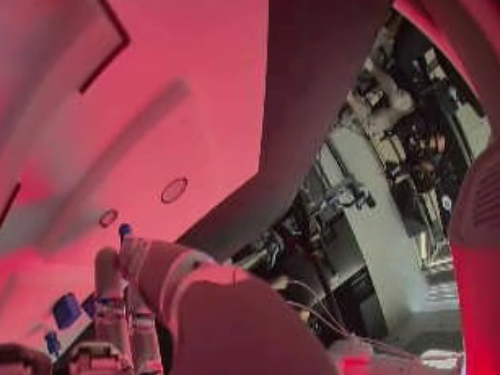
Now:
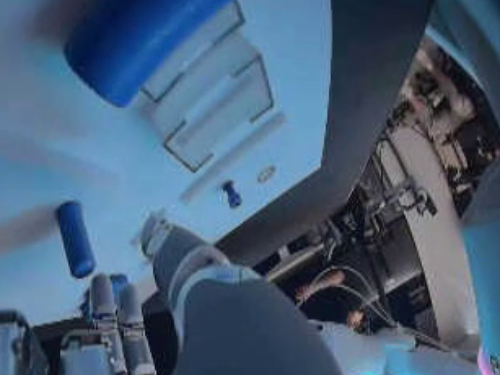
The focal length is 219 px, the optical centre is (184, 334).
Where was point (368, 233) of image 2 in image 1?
[314, 238]
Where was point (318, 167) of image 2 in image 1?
[255, 173]
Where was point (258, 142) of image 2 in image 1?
[142, 140]
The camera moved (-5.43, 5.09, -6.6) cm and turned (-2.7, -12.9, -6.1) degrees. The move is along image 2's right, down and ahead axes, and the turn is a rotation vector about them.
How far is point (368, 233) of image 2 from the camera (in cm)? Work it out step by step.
Match in image 1: (314, 238)
Lens distortion: too large to triangulate
Depth ≈ 51.6 cm
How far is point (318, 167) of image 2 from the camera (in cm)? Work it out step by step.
Match in image 1: (255, 173)
Lens distortion: too large to triangulate
Depth ≈ 24.7 cm
